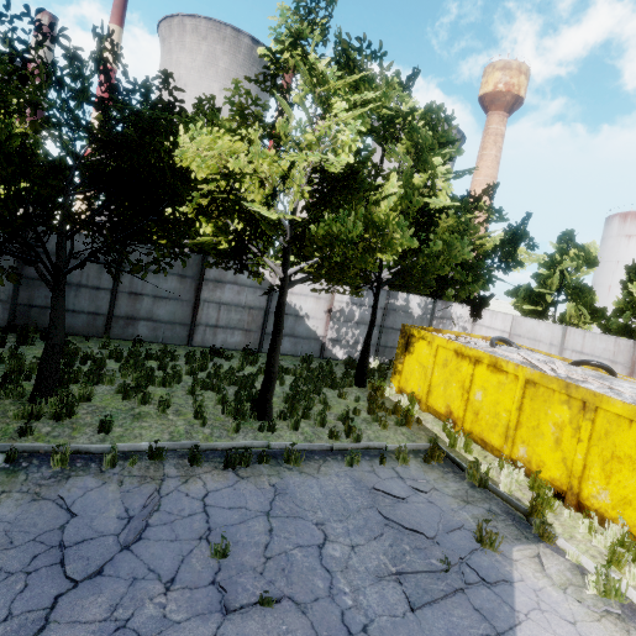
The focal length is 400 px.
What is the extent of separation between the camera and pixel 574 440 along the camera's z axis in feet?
28.1

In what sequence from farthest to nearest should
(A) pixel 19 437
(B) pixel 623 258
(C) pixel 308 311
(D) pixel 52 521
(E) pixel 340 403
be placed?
(B) pixel 623 258, (C) pixel 308 311, (E) pixel 340 403, (A) pixel 19 437, (D) pixel 52 521

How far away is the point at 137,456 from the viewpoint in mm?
7531

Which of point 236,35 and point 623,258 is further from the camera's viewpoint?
point 236,35

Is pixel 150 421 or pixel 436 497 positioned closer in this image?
pixel 436 497

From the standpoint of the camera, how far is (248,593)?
5.14 m

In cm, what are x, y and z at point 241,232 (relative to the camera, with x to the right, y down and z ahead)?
(-173, -200, 917)

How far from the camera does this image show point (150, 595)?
4.96 metres

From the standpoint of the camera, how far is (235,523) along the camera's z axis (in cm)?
643

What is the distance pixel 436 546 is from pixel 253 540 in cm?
288

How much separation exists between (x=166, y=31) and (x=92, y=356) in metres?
82.8

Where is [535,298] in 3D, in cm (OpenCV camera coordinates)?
(1236, -116, 2149)

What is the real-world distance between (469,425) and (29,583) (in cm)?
1013

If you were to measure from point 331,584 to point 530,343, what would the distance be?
16.0 meters

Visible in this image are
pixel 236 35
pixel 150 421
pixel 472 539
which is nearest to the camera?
pixel 472 539

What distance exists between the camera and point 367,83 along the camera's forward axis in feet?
29.0

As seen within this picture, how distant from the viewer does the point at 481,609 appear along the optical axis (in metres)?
5.48

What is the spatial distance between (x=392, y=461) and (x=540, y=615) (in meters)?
4.17

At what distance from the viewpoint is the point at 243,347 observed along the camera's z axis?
16.5m

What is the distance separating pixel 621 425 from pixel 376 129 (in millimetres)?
8852

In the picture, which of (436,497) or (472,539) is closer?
(472,539)

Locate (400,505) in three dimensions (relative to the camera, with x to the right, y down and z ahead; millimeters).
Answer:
(1588, 3490, 7607)

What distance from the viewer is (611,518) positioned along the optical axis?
7752 mm
